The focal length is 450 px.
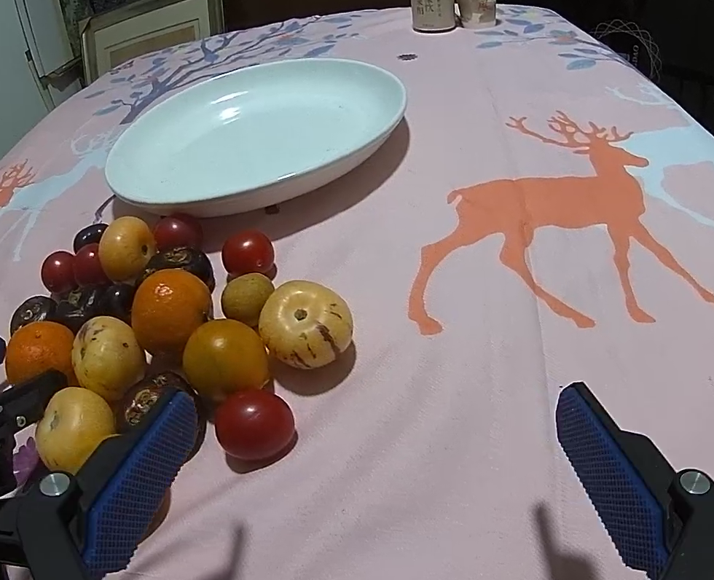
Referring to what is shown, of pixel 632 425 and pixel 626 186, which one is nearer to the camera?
pixel 632 425

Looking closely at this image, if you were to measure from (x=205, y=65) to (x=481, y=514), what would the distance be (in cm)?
67.8

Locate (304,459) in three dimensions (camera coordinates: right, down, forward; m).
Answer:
(-0.021, 0.067, 0.169)

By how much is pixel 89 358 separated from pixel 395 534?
6.01 inches

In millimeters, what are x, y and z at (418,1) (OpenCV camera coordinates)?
(86, -418, 552)

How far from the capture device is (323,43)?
0.59 metres

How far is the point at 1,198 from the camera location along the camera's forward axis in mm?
396

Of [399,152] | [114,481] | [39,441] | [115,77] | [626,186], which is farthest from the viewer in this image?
[115,77]

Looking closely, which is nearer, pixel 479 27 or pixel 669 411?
pixel 669 411

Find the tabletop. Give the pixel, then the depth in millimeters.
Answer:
(522, 422), 168 millimeters

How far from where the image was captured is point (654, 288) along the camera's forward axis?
202mm

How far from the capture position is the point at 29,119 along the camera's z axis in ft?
4.12

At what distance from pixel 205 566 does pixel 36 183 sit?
462 millimetres

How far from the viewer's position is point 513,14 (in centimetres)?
61.5

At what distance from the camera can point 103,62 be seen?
1.39 m

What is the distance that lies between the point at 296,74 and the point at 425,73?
14.2 cm

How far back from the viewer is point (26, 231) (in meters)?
0.34

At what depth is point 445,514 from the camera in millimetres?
145
